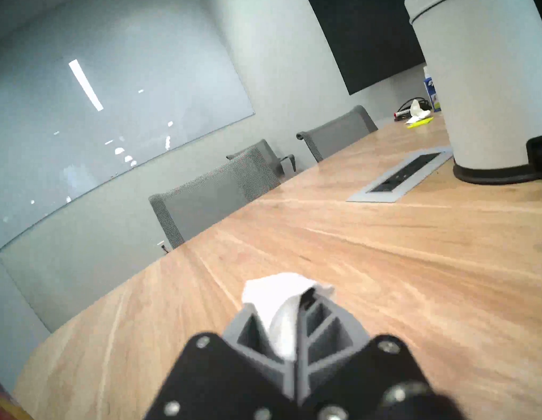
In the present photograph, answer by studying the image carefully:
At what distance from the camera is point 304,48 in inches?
67.11

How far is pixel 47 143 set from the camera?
2001 mm

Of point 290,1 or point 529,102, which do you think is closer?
point 529,102

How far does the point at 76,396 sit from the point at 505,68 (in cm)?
65.4

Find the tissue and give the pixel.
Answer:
(278, 298)

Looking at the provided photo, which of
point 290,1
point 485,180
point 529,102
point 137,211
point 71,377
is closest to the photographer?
point 529,102

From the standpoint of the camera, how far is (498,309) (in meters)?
0.144

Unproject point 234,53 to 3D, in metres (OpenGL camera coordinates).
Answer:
(-0.367, 1.521, -2.463)

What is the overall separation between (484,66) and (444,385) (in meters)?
0.318

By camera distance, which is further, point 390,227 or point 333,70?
point 333,70

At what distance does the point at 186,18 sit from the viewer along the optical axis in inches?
93.77

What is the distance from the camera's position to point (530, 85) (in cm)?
21.1

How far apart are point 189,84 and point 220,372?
2.784 metres

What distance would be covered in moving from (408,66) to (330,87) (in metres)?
0.696

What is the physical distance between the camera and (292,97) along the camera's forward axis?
6.848 feet

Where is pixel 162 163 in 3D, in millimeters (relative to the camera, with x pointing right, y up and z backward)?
(-993, 430, -2384)

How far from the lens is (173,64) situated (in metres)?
2.371

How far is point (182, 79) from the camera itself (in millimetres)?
2412
